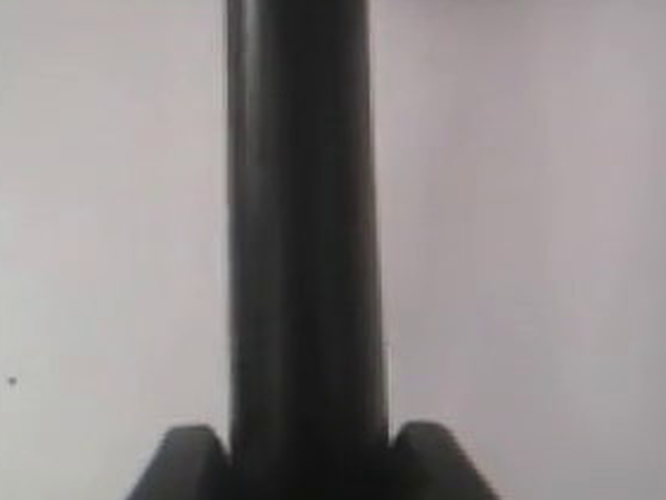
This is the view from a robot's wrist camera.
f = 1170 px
Looking through the camera, the spot at column 22, row 271 is about 15.6 centimeters away.
The distance between the lens and the spot at column 328, row 387 is 10.2 centimeters.
From the viewpoint of this photo, the spot at column 430, row 347 is 14.7 centimeters away.
Measured point to point, the spot at column 328, row 387 and the spot at column 41, row 356 are 6.8 centimeters apart.
The distance between the lens and the spot at column 570, row 266 is 14.0 centimeters.
